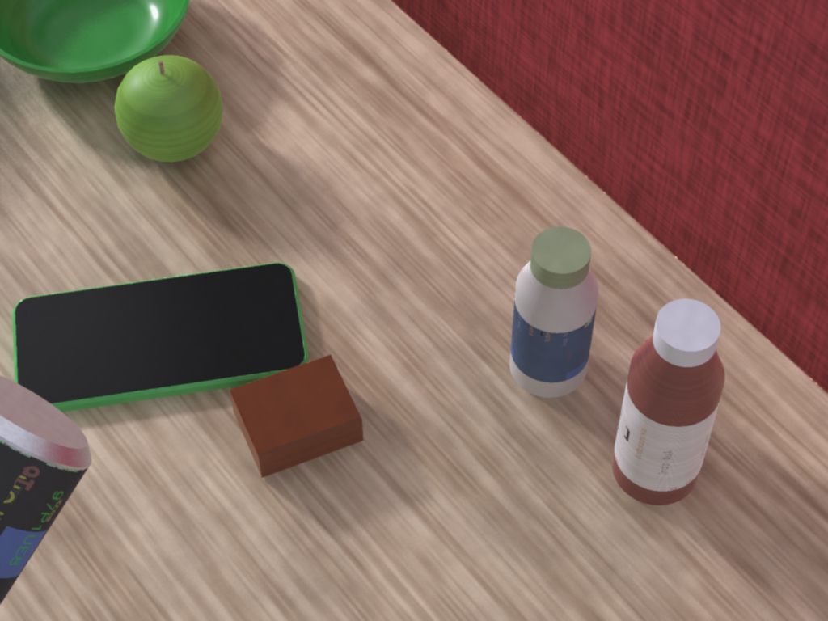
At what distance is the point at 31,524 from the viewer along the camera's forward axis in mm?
482

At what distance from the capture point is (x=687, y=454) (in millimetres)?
810

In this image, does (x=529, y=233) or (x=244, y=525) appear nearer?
(x=244, y=525)

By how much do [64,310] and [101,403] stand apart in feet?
0.213

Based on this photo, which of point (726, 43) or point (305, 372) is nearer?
point (305, 372)

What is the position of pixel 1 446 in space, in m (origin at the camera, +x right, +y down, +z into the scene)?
(-0.119, 0.039, 0.468)

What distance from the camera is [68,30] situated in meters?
1.049

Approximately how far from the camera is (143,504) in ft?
2.791

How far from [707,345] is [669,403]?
0.039 meters

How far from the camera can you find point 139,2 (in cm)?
106.3

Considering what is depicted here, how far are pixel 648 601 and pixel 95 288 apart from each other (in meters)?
0.354

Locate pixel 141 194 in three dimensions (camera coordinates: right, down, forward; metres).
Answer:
(-0.163, -0.070, 0.974)

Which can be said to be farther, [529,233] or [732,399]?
[529,233]

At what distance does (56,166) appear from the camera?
0.987m

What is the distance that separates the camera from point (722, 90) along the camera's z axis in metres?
1.140

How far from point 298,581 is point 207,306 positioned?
176mm

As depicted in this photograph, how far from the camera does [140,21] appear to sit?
3.456 feet
